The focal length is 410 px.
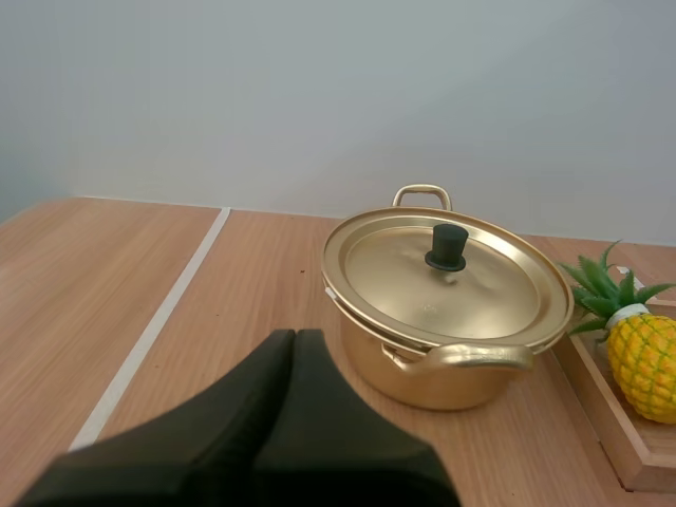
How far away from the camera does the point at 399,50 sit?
394 mm

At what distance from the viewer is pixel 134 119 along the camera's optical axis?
0.44 meters

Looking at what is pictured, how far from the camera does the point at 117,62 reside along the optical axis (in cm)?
41.1

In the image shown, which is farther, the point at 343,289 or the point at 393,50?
the point at 393,50

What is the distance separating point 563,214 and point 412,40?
265 millimetres

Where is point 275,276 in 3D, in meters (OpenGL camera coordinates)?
(-0.066, -0.022, -0.389)

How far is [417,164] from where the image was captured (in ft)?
1.50

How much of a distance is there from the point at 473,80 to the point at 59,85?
1.399ft

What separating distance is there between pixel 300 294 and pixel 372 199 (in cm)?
16.7

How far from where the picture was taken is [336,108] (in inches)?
16.77

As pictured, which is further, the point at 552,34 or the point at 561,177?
the point at 561,177

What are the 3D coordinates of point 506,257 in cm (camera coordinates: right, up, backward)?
(12.5, -0.4, -31.8)

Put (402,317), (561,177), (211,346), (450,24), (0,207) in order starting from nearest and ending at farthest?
1. (402,317)
2. (211,346)
3. (450,24)
4. (561,177)
5. (0,207)

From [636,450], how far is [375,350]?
0.16 metres

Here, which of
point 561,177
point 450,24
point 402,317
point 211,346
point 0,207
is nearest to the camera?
point 402,317

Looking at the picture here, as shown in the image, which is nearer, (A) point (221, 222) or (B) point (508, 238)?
(B) point (508, 238)

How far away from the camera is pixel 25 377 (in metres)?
0.27

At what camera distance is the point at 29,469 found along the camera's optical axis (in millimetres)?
218

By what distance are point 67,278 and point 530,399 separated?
39.1 cm

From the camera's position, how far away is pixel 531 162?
44.7cm

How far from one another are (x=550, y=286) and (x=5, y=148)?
0.58 m

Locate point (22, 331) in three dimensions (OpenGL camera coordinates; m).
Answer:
(-0.240, -0.059, -0.303)

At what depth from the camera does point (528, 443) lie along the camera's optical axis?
0.837 ft
